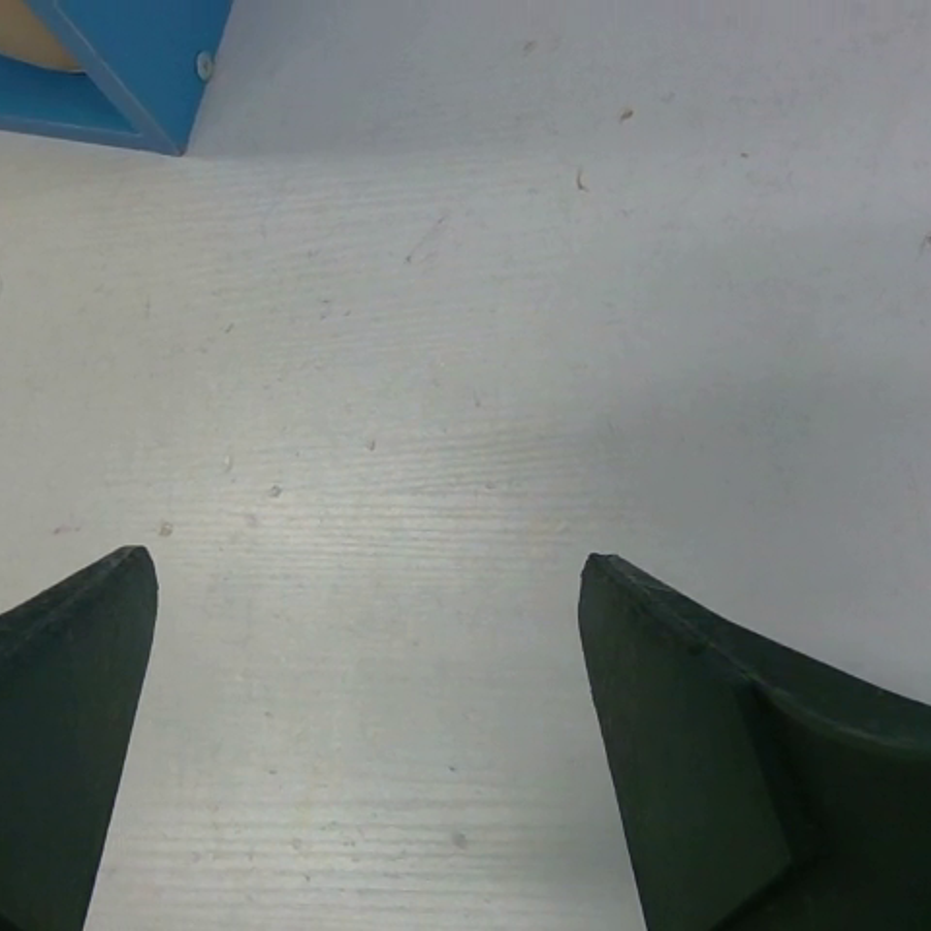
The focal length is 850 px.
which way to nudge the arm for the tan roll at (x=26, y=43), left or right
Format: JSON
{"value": "left"}
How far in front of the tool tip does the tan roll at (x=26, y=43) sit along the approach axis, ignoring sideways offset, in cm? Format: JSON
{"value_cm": 24.5}
